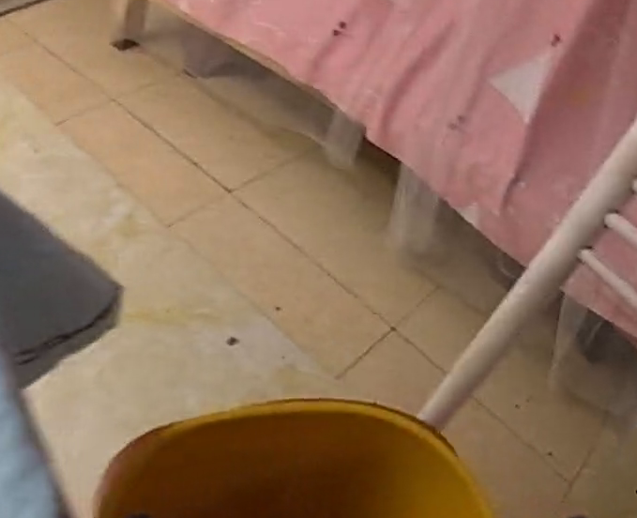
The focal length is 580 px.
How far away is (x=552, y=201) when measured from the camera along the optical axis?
105.6 cm

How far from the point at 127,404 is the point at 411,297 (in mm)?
652

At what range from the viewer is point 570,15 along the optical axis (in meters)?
0.918

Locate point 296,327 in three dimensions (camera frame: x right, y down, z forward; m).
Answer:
(-0.043, 0.136, 1.145)

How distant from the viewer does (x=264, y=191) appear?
54.69 inches

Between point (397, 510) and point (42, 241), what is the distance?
27.4 centimetres

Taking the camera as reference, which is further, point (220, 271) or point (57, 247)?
point (220, 271)

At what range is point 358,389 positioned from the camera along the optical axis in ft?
3.554

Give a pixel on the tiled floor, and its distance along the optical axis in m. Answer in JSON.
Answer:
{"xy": [200, 165], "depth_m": 1.404}

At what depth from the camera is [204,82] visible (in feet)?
5.449

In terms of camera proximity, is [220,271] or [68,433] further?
[220,271]

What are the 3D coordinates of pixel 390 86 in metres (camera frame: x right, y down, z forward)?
(0.143, -0.363, 1.167)

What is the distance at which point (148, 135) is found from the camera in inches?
56.78

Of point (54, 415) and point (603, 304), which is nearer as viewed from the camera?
point (54, 415)

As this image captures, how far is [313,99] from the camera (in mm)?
1550

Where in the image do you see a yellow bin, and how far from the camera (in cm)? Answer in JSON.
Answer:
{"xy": [294, 465], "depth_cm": 33.3}

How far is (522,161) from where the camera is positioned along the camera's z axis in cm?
104.9

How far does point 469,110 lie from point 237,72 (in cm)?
84.3

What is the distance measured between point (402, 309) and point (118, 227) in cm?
64.5
